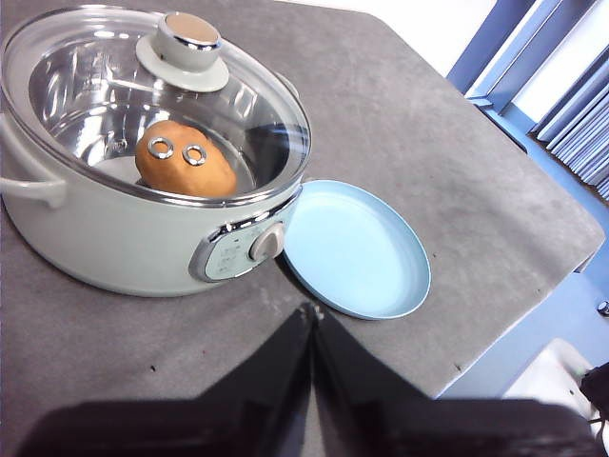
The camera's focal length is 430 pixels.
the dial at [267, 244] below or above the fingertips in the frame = above
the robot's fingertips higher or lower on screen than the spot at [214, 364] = higher
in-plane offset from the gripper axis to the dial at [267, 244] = 3.6 cm to the left, 6.6 cm down
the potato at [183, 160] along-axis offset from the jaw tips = 23.8 cm
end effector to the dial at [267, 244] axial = 21.7 cm
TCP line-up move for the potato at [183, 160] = 10.5 cm to the left, 0.0 cm up
